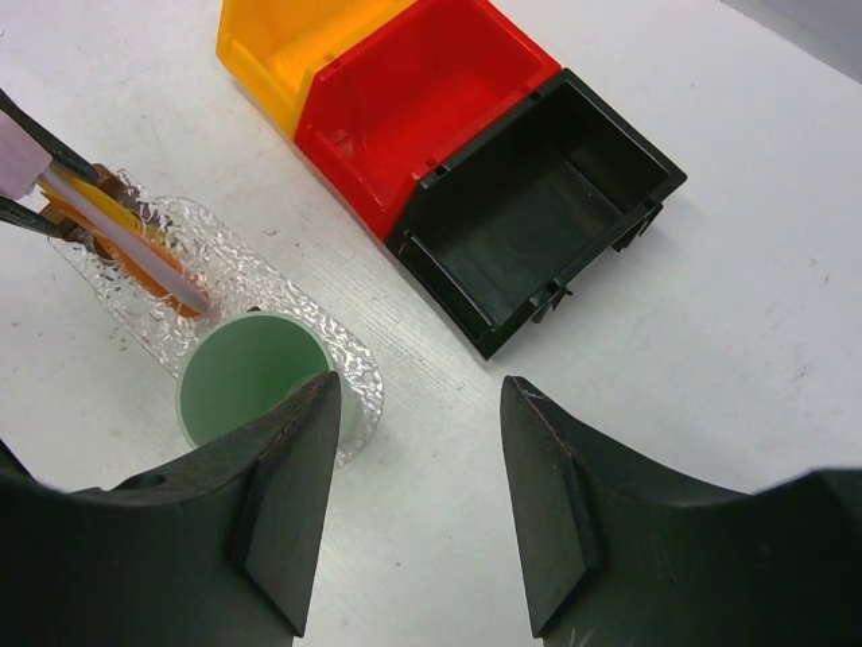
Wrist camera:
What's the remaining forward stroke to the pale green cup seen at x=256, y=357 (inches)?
roughly 4.4 inches
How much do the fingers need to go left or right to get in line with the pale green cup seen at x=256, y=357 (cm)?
left by 10.3 centimetres
